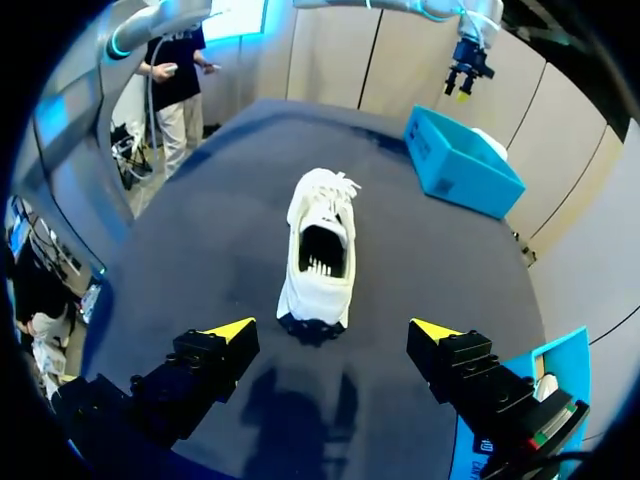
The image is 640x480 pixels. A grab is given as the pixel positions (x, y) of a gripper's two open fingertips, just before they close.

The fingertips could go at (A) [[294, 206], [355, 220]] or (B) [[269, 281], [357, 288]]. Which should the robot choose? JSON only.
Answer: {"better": "A", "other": "off_balance"}

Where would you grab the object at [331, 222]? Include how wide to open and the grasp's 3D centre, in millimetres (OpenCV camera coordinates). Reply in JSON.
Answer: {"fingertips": [[287, 221], [357, 232]], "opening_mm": 90, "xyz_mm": [-14, -25, 266]}

